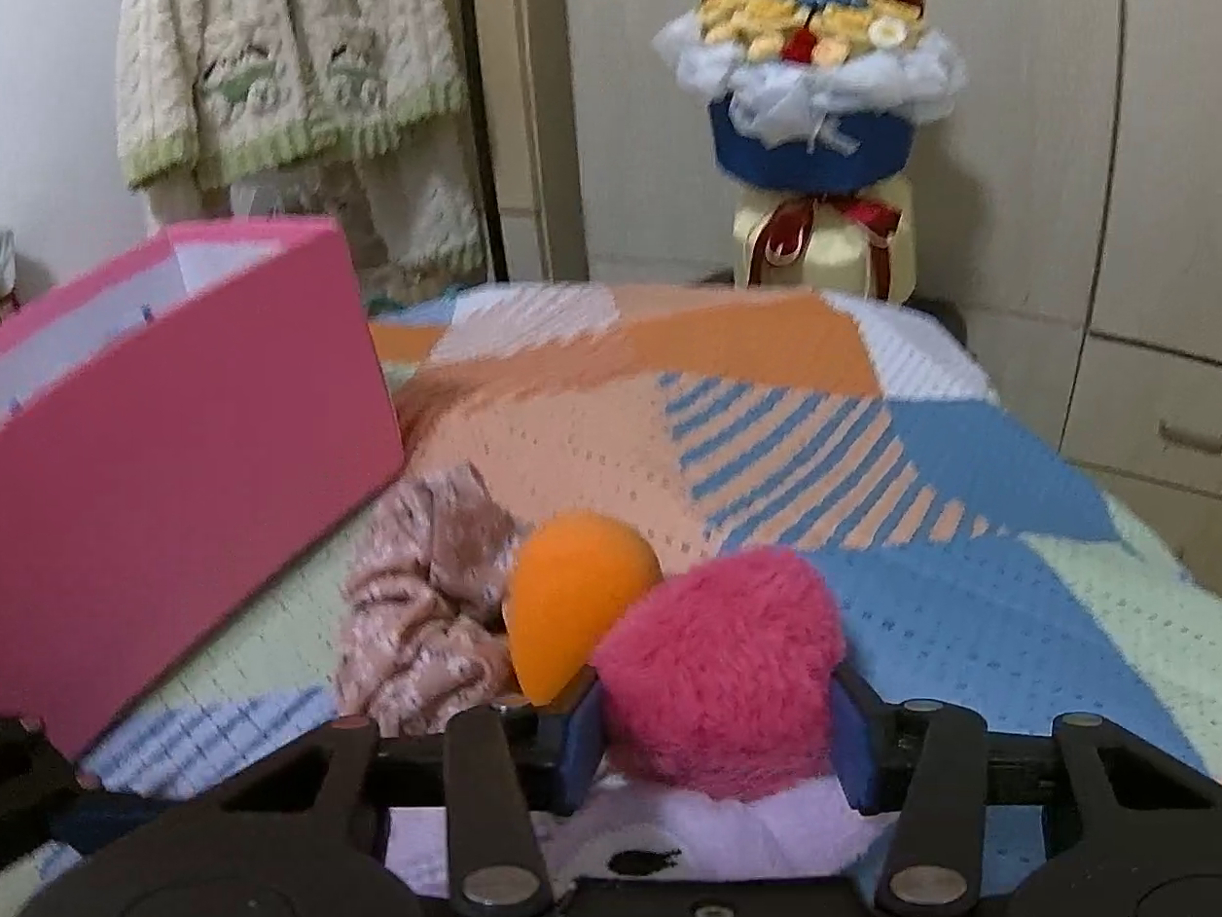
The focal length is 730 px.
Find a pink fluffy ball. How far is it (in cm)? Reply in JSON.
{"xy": [715, 675], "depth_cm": 12.7}
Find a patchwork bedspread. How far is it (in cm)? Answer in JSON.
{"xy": [835, 428], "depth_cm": 32.0}
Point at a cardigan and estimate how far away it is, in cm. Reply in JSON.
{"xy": [283, 28], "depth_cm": 71.7}
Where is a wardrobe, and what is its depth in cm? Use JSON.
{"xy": [1142, 191], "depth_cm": 65.6}
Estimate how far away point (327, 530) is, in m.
0.27
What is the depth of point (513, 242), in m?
1.20
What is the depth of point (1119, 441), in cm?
84.3
